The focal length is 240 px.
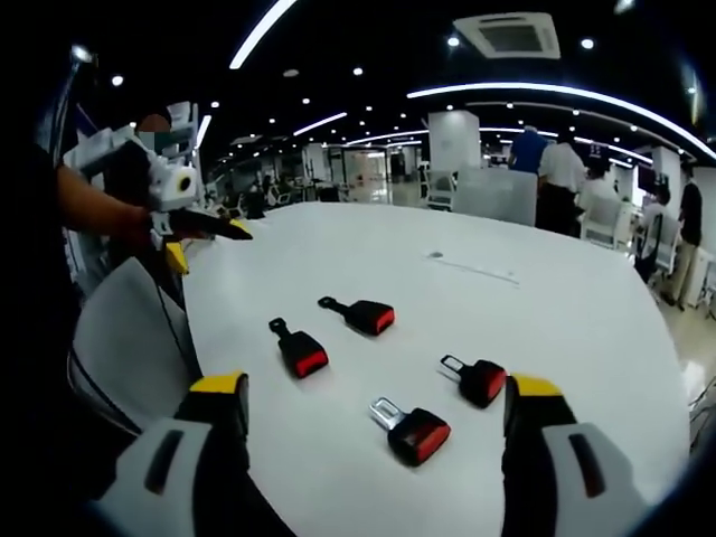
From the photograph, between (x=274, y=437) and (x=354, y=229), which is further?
(x=354, y=229)

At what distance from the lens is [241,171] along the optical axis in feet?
18.324

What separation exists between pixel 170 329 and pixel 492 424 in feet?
1.831

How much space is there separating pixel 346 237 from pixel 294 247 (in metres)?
0.191

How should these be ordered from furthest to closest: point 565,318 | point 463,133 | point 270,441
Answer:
point 463,133, point 565,318, point 270,441

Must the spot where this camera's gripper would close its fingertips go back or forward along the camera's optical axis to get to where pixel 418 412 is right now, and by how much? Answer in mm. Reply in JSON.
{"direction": "forward", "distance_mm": 77}

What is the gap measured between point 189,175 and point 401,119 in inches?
271.25

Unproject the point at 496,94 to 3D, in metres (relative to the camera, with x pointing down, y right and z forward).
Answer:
(-3.807, 2.726, 3.340)

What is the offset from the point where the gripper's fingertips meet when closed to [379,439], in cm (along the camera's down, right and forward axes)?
(10.9, 0.9, 7.4)

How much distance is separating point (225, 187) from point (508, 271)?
6917 millimetres

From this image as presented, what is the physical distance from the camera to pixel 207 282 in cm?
58.9

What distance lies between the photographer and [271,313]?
0.429 meters

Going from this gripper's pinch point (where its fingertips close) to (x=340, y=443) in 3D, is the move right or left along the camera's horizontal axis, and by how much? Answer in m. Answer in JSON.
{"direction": "left", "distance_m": 0.032}

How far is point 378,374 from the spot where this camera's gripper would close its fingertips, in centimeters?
17.4

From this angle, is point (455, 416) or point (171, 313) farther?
point (171, 313)

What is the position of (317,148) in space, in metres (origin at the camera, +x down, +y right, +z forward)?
(-3.729, -1.493, 6.179)

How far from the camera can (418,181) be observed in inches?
221.70

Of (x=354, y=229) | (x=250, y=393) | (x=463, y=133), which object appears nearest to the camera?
(x=250, y=393)

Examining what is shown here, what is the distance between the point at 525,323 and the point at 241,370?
0.463 m

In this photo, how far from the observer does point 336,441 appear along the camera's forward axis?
0.654 feet

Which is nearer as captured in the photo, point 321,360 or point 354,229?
point 321,360

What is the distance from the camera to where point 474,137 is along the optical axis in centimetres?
461.8

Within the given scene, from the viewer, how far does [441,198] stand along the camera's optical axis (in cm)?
310.4

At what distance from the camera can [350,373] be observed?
0.290 metres

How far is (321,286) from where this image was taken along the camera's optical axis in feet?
1.694

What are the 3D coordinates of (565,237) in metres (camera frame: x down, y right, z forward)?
(-0.156, 0.854, 0.742)

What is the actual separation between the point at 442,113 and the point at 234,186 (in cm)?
581.1
